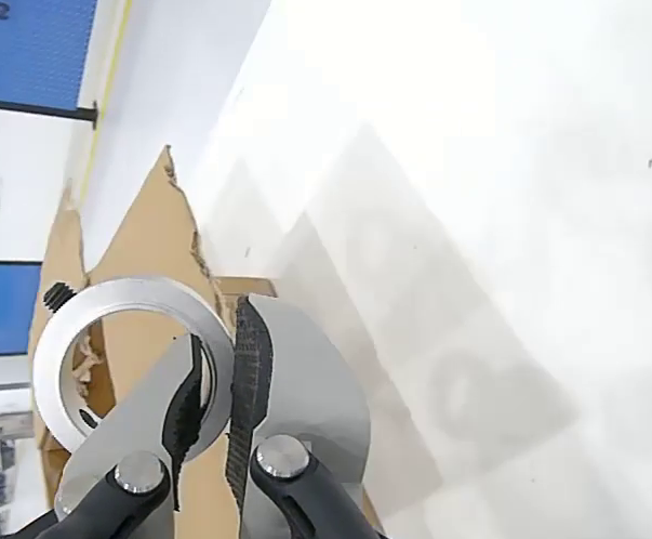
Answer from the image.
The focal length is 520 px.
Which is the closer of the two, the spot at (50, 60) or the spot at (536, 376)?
the spot at (536, 376)
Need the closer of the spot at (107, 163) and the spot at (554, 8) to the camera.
the spot at (554, 8)
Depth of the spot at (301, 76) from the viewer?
0.434 metres
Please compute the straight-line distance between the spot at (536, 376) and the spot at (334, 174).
0.204 metres
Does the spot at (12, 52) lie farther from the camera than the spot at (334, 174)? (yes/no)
yes
